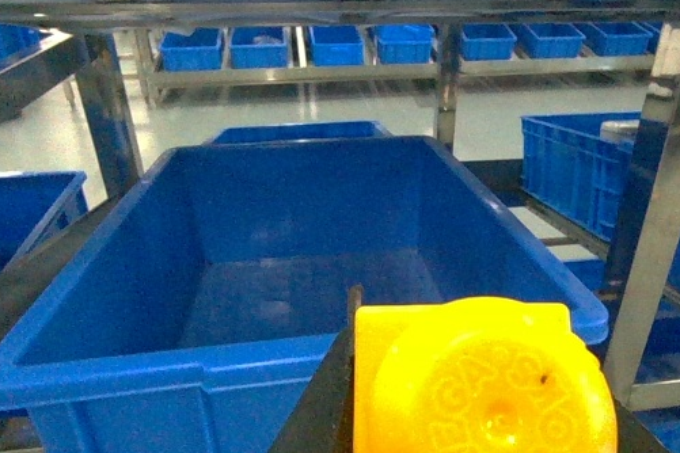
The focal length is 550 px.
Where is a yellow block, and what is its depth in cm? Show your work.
Position in the image: (485, 425)
Edge pixels: (354, 419), (614, 419)
Size in the image = 614 - 354 = 260 px
Real size ≈ 3.2 cm
Depth = focal length * real size / size in the image = 550 * 3.2 / 260 = 6.8 cm
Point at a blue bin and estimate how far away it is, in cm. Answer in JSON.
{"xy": [159, 388], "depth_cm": 29.0}
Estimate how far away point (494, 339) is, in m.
0.065
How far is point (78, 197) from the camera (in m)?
1.082
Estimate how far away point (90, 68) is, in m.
0.906
